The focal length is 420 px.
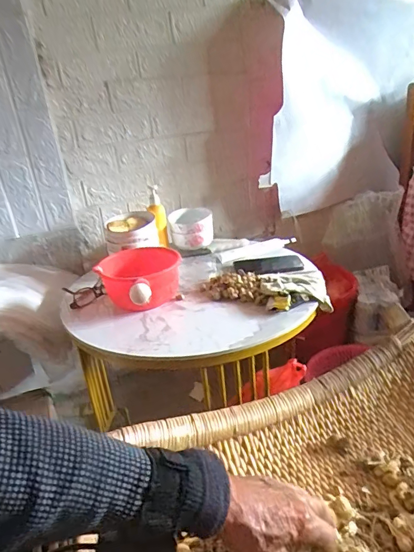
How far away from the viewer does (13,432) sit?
318 millimetres

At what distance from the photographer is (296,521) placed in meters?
0.378

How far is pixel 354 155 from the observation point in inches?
55.94

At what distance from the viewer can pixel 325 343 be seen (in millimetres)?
1325

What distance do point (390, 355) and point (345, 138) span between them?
0.894 meters

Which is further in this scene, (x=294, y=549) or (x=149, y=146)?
(x=149, y=146)

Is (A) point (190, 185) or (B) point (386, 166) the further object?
(B) point (386, 166)

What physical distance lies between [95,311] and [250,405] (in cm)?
42.4

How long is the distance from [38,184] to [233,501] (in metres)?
0.971

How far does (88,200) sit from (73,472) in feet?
3.255

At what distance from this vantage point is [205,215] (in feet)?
3.665

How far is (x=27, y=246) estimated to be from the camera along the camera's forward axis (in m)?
1.161

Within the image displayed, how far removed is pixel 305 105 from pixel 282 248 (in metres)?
0.452

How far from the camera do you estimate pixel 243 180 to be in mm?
1307

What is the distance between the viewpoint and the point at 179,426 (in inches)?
23.77

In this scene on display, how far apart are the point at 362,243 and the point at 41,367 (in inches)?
43.45

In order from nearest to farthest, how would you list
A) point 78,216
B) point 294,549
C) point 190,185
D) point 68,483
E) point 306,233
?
1. point 68,483
2. point 294,549
3. point 78,216
4. point 190,185
5. point 306,233

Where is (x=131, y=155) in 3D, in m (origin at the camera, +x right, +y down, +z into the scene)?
(-0.219, -0.352, 1.216)

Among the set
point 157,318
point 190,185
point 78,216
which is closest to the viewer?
point 157,318

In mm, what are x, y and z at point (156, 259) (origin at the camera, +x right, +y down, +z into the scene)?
(-110, -35, 912)

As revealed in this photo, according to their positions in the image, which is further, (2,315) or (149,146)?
(149,146)

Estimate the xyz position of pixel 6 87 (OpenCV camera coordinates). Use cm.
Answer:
(-43.2, -40.6, 89.6)

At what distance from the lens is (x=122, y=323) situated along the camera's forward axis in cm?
84.9
